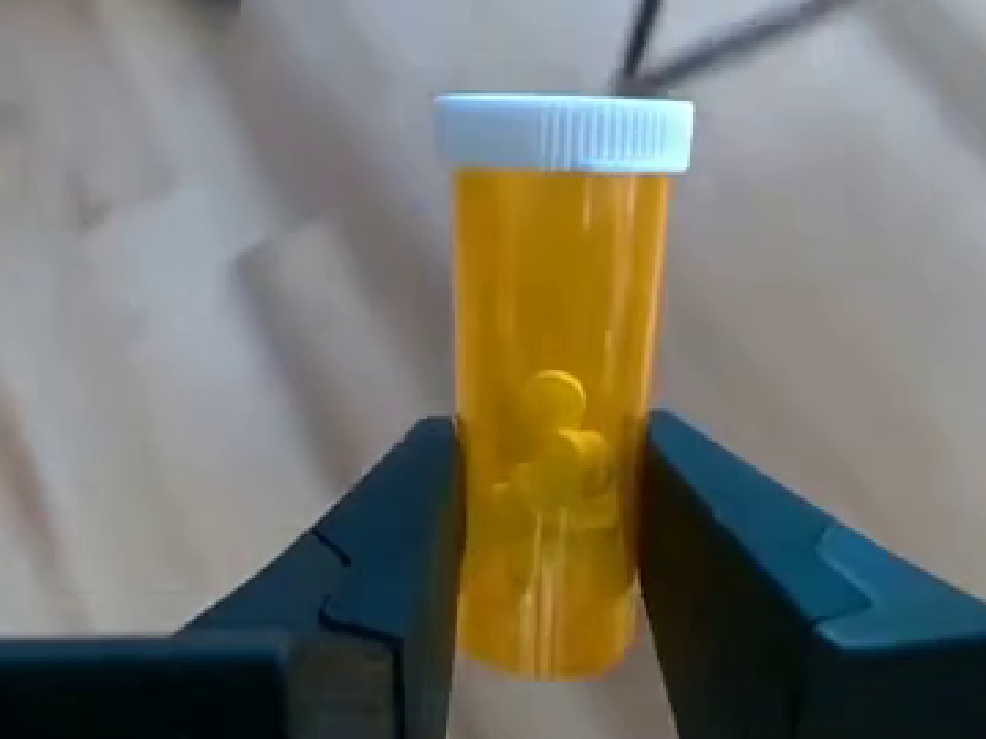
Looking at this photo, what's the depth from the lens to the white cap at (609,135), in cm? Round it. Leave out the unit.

9

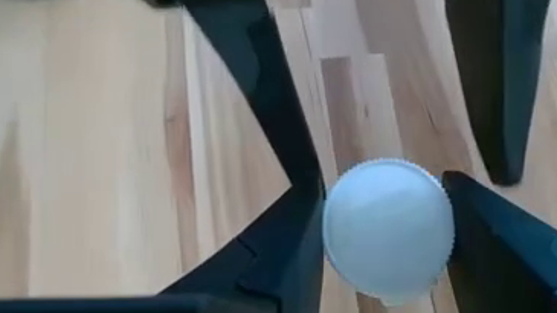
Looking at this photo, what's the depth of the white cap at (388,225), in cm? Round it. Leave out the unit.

9

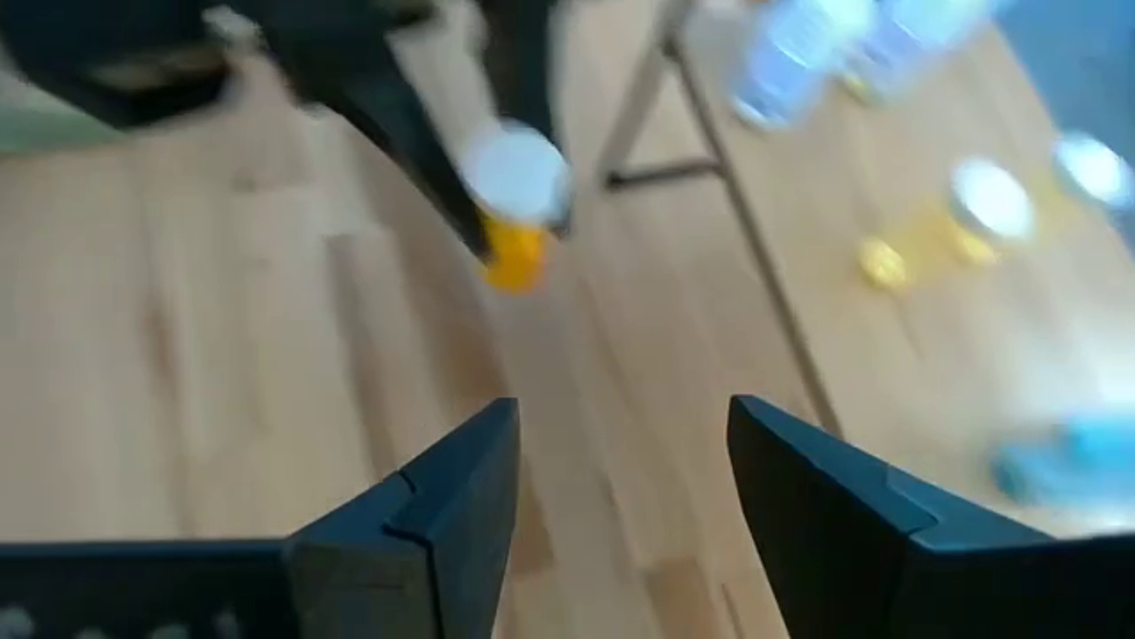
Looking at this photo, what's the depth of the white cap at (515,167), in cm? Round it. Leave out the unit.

15

